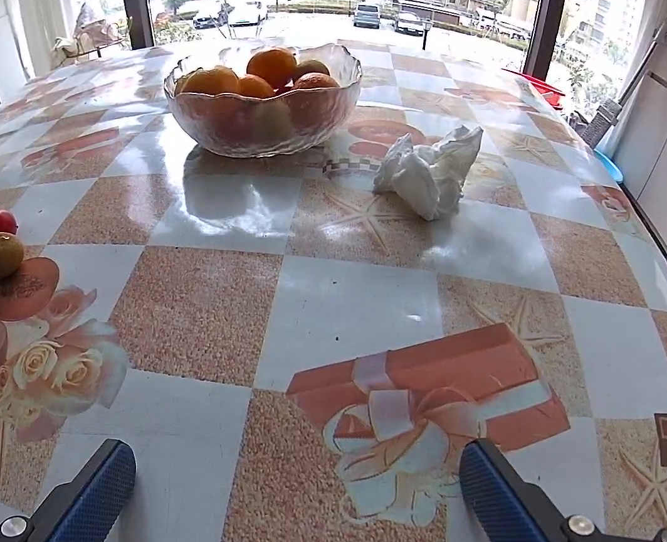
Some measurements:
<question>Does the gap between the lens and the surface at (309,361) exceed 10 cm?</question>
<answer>Yes</answer>
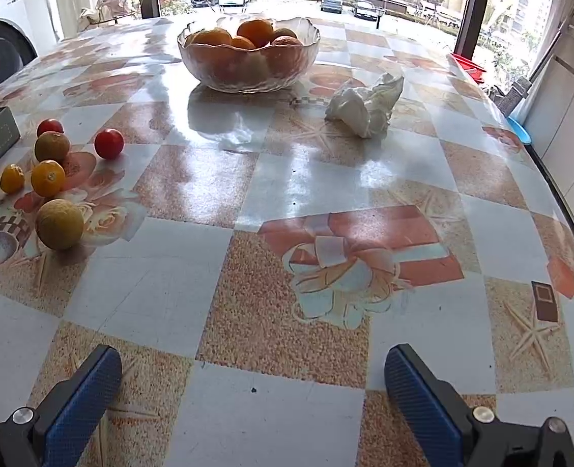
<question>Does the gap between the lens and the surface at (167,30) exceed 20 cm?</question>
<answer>Yes</answer>
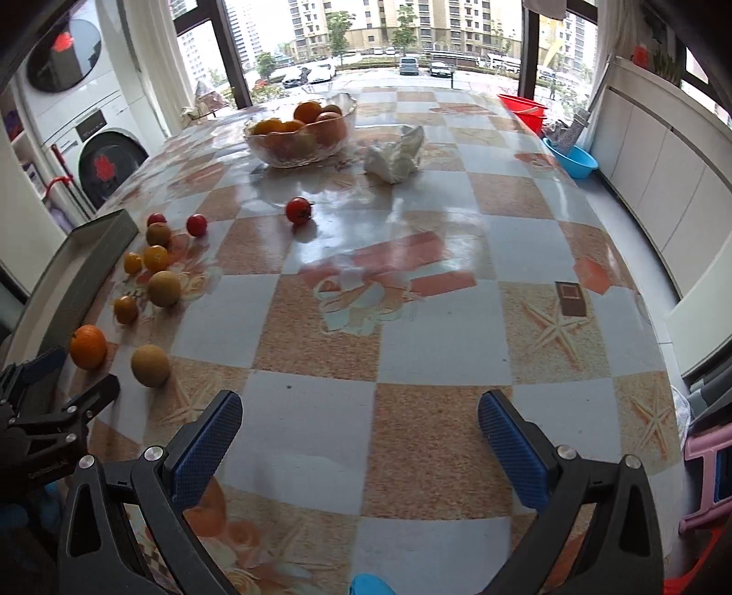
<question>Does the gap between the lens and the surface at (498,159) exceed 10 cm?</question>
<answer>Yes</answer>
